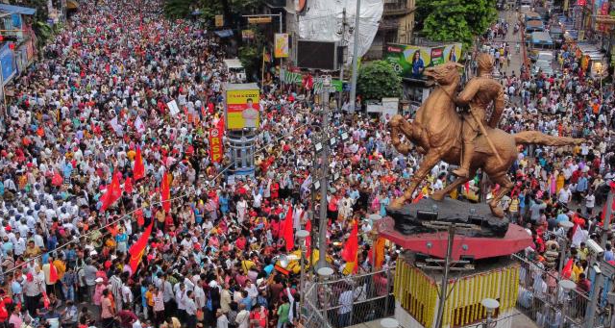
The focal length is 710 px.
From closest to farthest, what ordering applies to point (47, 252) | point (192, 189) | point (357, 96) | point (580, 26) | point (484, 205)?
point (484, 205), point (47, 252), point (192, 189), point (357, 96), point (580, 26)

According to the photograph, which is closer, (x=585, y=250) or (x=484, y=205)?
(x=484, y=205)

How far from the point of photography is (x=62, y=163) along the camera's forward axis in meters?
21.3

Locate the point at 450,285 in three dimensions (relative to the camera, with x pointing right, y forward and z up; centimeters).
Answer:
(243, 1203, -206)

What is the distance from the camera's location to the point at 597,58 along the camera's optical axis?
148 feet

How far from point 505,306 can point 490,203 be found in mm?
1851

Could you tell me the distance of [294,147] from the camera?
24905mm

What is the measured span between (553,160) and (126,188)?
14.1m

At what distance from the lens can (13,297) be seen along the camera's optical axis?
14.1m

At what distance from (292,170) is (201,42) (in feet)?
114

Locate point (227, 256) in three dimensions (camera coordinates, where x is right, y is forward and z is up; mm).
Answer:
(-1803, 15856, -2073)

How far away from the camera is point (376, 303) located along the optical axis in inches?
570

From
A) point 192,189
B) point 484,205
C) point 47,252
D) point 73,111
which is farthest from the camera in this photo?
point 73,111

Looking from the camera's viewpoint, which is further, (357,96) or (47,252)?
(357,96)

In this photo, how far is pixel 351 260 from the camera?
15.2 meters

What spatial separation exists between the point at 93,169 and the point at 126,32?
3703cm

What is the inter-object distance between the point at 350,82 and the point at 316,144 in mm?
19361

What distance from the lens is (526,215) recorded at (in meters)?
19.7

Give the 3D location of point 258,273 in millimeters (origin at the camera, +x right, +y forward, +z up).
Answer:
(-1041, 15139, -2350)

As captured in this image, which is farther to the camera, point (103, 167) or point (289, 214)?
point (103, 167)

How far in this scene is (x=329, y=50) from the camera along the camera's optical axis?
34033 millimetres

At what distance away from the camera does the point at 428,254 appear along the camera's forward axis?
12254 mm

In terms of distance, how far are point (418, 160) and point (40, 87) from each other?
1846cm
